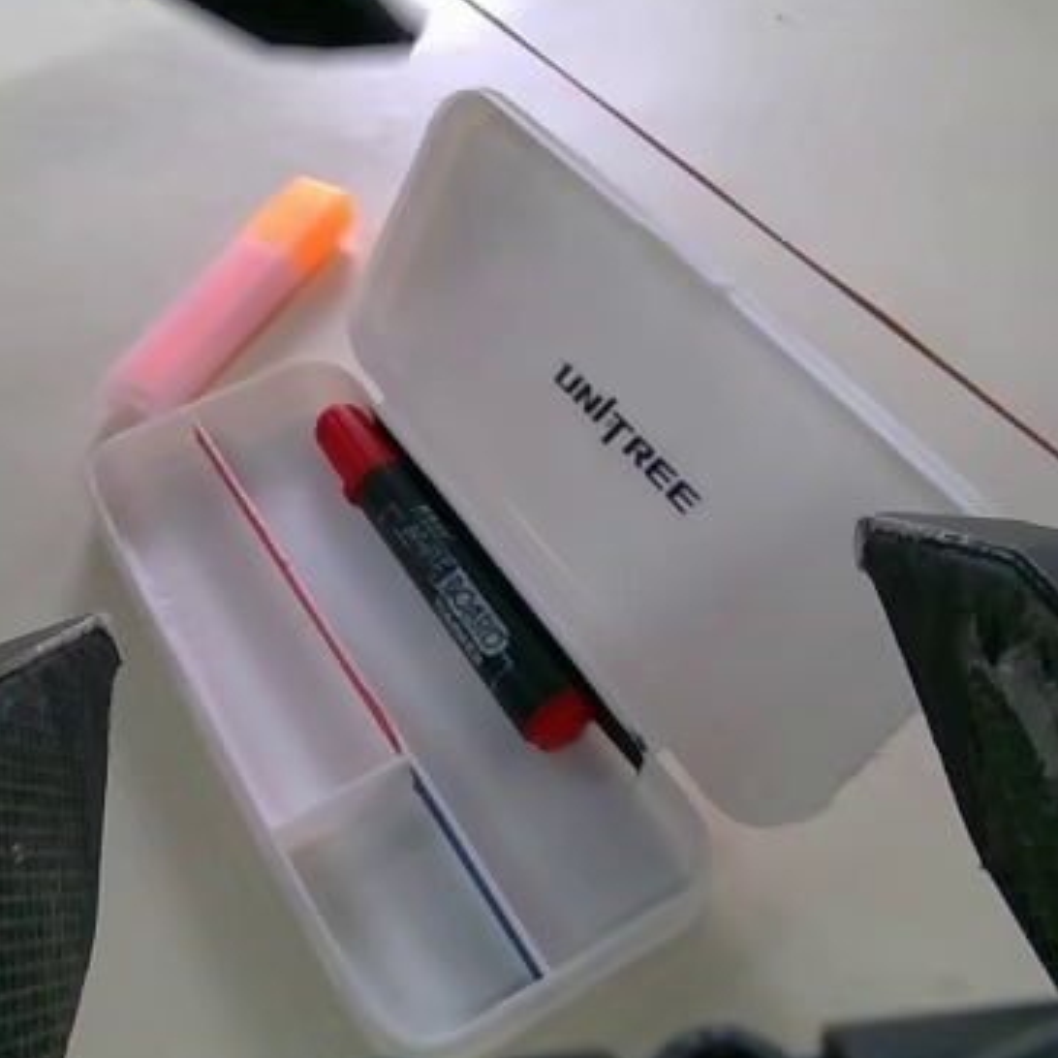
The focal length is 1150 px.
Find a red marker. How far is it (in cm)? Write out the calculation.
Pixel: (472, 597)
Endpoints: (422, 595), (481, 552)
Span in the image = √((481 − 422)² + (595 − 552)²) = 73 px
Real span ≈ 1.9 cm
Depth = focal length × real span / span in the image = 1150 × 1.9 / 73 = 29.9 cm
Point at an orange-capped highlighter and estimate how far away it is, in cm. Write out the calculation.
Pixel: (289, 239)
Endpoints: (197, 282), (253, 336)
Span in the image = √((253 − 197)² + (336 − 282)²) = 78 px
Real span ≈ 2.6 cm
Depth = focal length × real span / span in the image = 1150 × 2.6 / 78 = 38.3 cm
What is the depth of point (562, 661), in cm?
28.7
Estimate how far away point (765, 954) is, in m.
0.260
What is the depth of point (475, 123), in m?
0.311
